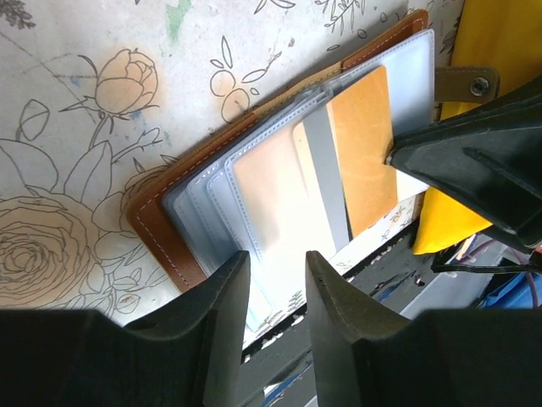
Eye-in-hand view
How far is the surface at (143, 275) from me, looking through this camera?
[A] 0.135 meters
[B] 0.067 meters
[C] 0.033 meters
A
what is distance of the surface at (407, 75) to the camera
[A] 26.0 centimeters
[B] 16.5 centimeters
B
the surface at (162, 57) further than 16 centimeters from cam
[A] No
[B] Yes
A
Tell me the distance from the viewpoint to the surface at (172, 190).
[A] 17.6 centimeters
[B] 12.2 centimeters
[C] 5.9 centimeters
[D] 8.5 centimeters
B
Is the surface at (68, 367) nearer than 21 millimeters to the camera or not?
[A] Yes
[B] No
B
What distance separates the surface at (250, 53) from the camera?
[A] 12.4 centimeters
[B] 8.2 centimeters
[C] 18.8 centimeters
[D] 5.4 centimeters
A
